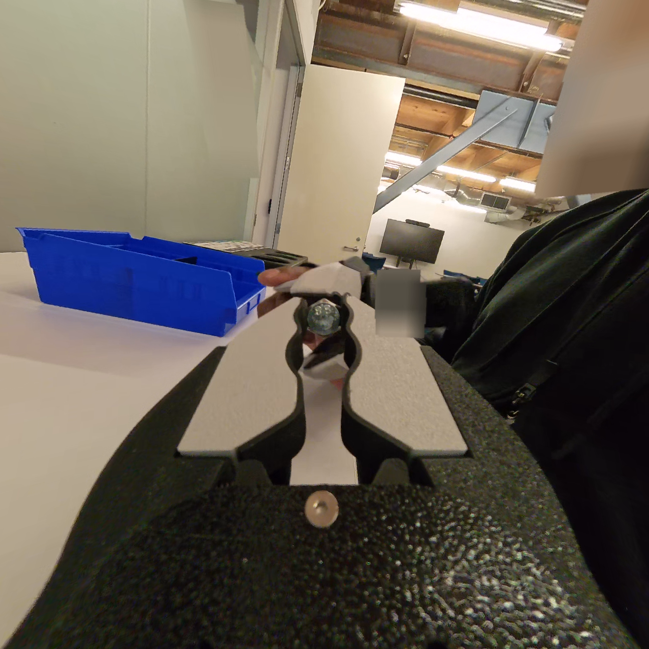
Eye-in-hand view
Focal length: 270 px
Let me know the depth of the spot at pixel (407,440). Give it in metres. 0.066
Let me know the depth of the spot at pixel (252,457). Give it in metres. 0.064
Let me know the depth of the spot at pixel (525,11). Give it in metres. 2.121
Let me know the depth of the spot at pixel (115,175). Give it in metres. 0.826
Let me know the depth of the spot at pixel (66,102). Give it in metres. 0.652
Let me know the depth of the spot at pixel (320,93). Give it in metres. 2.548
